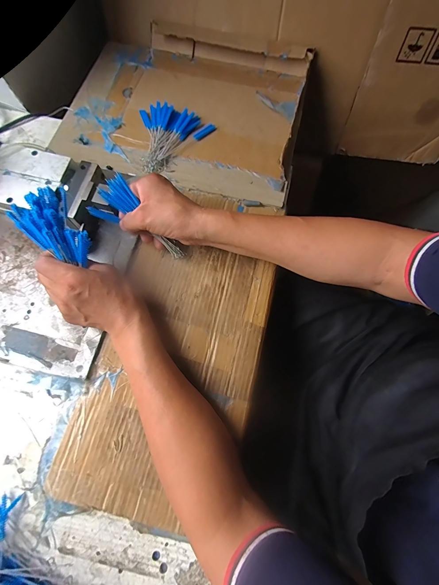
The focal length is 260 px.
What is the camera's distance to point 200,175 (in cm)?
43.4

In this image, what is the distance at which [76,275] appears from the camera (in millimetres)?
293

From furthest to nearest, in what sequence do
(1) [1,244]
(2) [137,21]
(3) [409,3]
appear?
(2) [137,21], (3) [409,3], (1) [1,244]

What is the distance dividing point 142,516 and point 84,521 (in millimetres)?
68

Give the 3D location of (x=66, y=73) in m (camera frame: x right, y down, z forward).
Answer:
(-0.335, -0.480, 0.576)

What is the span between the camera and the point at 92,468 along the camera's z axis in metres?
0.320

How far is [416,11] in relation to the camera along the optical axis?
441 millimetres

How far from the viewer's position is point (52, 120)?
48.0cm

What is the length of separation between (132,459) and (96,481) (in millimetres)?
46

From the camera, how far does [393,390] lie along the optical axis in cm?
29.5

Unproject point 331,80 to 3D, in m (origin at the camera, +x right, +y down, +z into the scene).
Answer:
(0.226, -0.426, 0.528)

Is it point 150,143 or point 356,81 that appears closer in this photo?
point 150,143

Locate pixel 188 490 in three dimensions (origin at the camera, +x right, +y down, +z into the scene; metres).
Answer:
(-0.030, 0.192, 0.254)

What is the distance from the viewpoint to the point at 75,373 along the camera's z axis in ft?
1.126

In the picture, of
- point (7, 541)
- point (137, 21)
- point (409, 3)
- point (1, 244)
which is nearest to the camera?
point (7, 541)

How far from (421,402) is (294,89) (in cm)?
56.0

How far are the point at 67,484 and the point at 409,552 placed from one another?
1.129 feet

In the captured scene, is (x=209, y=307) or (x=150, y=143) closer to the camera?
(x=209, y=307)

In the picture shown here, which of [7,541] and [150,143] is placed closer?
[7,541]

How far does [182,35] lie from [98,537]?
81.3cm

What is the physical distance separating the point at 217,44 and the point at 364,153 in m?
0.391

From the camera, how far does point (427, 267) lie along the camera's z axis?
25.6 centimetres

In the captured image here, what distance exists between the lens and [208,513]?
0.246 m
